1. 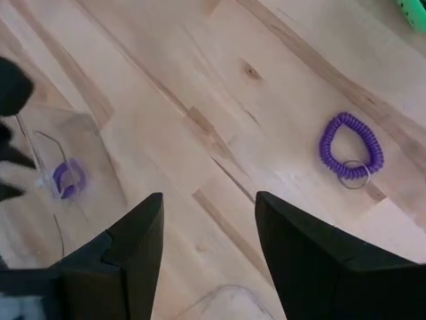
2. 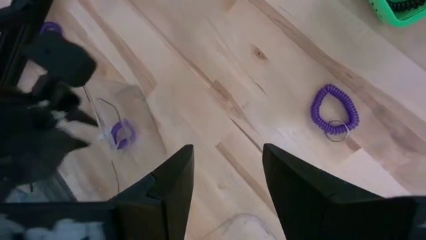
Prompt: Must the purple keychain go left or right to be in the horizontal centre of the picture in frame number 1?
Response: left

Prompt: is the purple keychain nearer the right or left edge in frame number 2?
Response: right

